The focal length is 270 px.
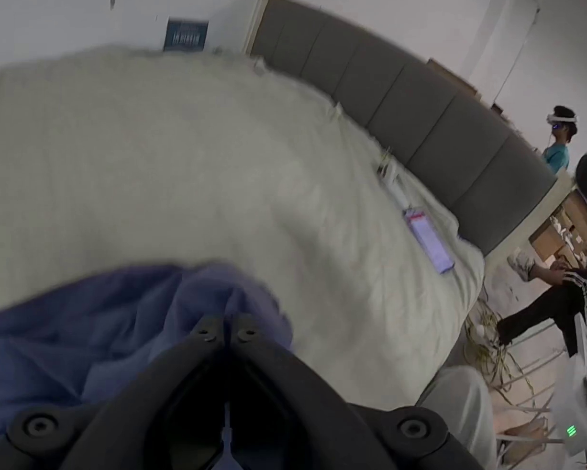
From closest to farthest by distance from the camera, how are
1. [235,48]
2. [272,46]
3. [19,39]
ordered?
[19,39] → [272,46] → [235,48]

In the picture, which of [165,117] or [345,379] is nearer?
[345,379]

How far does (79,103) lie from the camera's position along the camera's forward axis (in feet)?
1.23

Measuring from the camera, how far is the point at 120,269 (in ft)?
0.84

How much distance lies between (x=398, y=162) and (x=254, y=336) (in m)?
0.71

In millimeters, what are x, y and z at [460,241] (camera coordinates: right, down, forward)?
(414, 29, 603)

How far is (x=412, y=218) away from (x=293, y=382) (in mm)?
597

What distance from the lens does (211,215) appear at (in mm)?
367

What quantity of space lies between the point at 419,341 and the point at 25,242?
580 millimetres

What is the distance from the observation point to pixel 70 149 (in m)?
0.31

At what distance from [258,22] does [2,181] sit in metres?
1.05

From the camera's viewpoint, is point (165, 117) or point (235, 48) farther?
point (235, 48)

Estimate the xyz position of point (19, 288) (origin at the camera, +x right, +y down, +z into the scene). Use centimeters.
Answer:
(-27.8, 7.2, 18.1)

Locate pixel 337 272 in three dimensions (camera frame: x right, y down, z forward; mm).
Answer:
(69, 58, 415)

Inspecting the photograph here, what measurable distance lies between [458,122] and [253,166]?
50.8 cm

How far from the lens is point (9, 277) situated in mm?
178

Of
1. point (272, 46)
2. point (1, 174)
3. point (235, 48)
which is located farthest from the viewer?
point (235, 48)

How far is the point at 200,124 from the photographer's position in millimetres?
480

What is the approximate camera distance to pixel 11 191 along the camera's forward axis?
0.22 m

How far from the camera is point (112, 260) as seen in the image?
26.1 centimetres

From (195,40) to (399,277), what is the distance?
106.8cm

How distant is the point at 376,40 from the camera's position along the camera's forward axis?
2.031ft
